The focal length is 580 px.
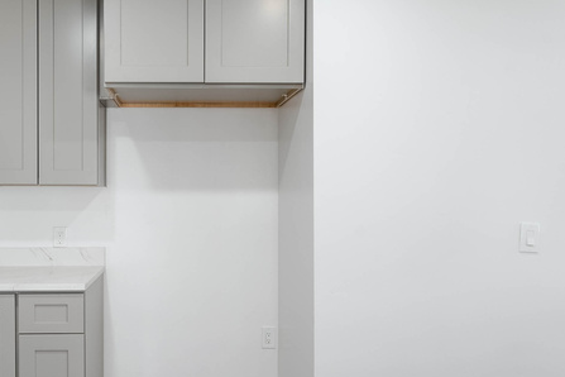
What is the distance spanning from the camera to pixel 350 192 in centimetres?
249

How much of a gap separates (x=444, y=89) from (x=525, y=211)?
0.61 metres

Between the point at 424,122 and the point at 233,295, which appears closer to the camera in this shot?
the point at 424,122

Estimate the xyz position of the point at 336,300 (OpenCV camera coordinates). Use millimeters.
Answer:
(212, 471, 2472)

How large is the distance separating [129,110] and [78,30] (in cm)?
51

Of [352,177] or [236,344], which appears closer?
[352,177]

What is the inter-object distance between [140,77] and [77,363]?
1.29 meters

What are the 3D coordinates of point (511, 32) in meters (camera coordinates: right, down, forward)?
(0.92, -0.64, 2.61)

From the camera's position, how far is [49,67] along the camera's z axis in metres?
2.78

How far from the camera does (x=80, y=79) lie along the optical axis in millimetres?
2809

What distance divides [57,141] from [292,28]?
125 centimetres

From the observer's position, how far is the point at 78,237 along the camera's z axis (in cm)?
310

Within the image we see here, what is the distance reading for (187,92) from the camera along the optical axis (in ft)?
9.10

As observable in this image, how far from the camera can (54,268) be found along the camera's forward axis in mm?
2952

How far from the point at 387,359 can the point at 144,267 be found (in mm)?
1403

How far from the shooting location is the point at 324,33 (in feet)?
8.16

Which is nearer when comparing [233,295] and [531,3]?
[531,3]

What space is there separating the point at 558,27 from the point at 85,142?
2151 millimetres

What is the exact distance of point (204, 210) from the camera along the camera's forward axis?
10.6 feet

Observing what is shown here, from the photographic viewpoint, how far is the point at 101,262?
3120 mm

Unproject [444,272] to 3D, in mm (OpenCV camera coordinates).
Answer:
(656, 357, 2547)
